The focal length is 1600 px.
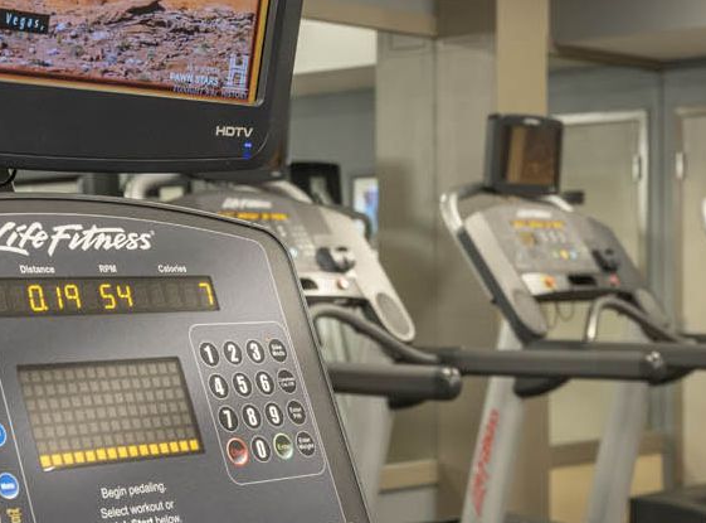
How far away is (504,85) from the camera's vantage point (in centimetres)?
684

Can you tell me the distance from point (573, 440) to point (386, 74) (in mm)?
2024

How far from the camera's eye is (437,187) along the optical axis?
6.95 meters

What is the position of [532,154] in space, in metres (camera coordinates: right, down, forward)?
(0.57, -0.34, 5.20)

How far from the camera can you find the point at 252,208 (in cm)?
453

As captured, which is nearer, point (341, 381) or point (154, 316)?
point (154, 316)

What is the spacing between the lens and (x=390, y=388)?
12.0ft

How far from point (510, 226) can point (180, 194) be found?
1.13 metres

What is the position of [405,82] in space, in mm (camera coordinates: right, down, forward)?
(229, -785, 7064)

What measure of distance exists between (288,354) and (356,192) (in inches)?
296

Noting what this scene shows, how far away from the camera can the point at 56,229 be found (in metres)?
1.02

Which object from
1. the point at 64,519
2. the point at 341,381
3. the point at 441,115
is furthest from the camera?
the point at 441,115

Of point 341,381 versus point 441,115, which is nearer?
point 341,381

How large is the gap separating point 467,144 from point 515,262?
6.24ft

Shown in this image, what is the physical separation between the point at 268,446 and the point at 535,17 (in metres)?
6.15

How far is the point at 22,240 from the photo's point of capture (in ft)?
3.30

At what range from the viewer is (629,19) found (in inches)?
290

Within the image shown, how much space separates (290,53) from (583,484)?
6.48m

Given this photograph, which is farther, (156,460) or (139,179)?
(139,179)

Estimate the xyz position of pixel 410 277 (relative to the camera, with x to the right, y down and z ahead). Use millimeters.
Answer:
(247, 71, 6960)

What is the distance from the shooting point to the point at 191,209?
1.13m

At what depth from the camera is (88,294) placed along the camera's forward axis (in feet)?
3.36

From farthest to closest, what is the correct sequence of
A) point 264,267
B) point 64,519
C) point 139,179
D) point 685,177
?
point 685,177, point 139,179, point 264,267, point 64,519
